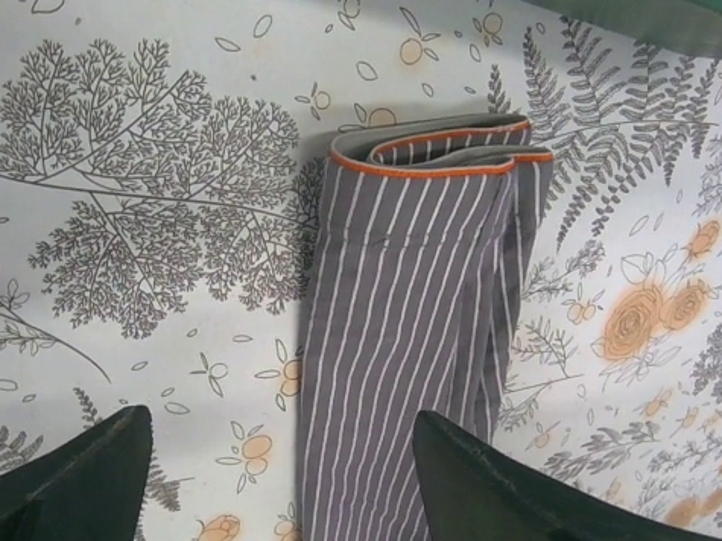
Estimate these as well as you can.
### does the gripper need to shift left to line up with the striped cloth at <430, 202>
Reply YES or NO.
NO

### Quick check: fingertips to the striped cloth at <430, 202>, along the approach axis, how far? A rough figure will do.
8 centimetres

